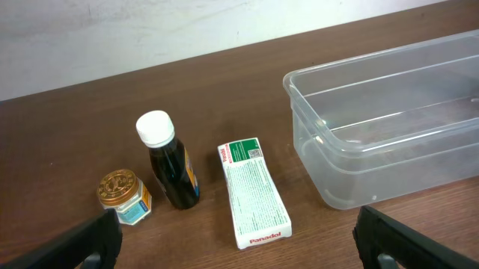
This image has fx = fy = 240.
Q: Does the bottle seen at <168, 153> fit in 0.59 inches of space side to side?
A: no
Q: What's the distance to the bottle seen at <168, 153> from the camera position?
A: Around 22.1 centimeters.
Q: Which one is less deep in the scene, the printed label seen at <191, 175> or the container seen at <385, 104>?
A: The printed label is closer to the camera.
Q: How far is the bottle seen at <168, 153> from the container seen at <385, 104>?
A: Roughly 28.6 centimeters in a straight line.
